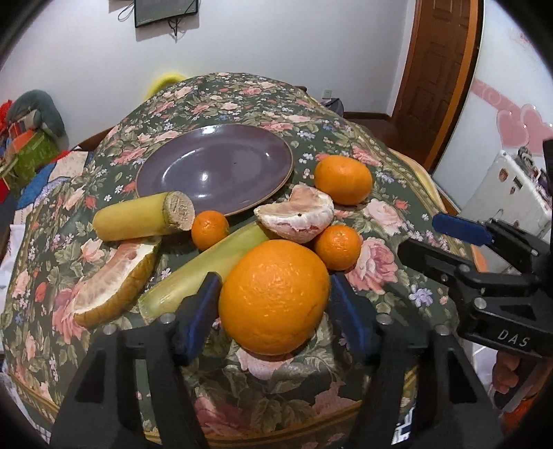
What depth does the camera see the point at (188, 75) at? Answer in centimetres. Answer in JSON. Answer: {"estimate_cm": 107.8}
Work out how far the point at (286, 346) is from the camera's viewpoint. Answer in centimetres. Answer in JSON. Answer: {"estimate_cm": 9.2}
From where the camera stands, is the point at (255, 403) or the point at (160, 246) closer? Answer in JSON. Answer: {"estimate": "point at (255, 403)"}
Depth check: is the point at (409, 322) in front of the point at (121, 244) from the camera's point of view? Answer in JSON. Answer: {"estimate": true}
